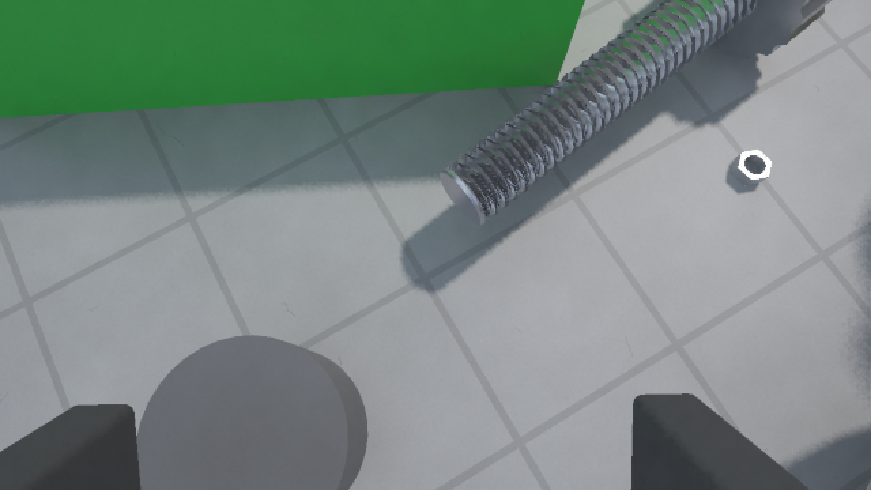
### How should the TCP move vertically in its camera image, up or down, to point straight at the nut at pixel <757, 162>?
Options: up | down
up

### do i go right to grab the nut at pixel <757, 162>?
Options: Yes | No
Yes

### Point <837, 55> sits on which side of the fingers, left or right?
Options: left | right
right

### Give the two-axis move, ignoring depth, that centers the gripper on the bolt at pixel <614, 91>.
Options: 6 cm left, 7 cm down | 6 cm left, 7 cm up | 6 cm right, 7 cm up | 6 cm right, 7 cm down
6 cm right, 7 cm up

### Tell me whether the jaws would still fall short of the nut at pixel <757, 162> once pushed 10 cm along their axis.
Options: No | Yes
No

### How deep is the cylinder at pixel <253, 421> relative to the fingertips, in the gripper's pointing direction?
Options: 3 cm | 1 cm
3 cm

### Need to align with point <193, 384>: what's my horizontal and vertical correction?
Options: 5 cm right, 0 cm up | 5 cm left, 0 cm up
5 cm left, 0 cm up

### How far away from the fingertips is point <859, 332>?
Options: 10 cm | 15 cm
15 cm

